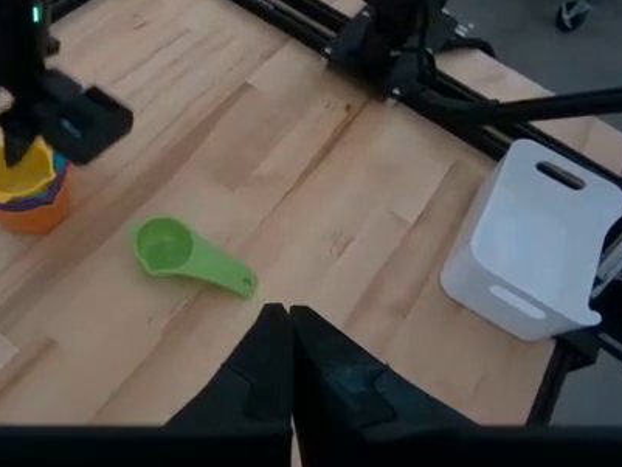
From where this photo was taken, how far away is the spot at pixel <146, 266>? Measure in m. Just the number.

0.466

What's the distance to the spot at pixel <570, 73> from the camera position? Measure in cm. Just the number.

232.8

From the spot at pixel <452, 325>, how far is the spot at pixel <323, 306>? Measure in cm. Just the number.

14.2

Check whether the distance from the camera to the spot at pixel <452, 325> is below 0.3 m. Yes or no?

No

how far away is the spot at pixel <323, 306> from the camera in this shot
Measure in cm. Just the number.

52.7

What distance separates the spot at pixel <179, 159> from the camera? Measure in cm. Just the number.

57.0

